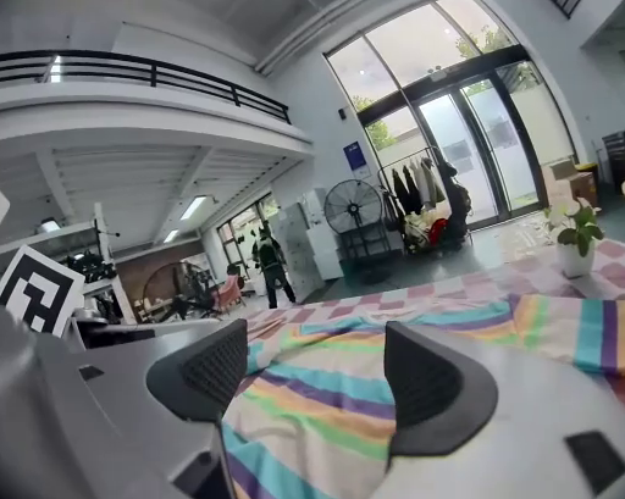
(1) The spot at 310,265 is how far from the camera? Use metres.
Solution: Close to 3.505 m.
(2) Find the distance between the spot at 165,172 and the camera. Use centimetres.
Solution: It's 219.3 cm away.
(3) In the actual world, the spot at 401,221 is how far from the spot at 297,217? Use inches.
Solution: Around 71.8 in.
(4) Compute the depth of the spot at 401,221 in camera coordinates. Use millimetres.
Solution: I'd say 2667 mm.
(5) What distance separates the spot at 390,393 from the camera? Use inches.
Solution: Depth: 8.1 in.
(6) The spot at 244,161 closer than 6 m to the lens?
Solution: yep
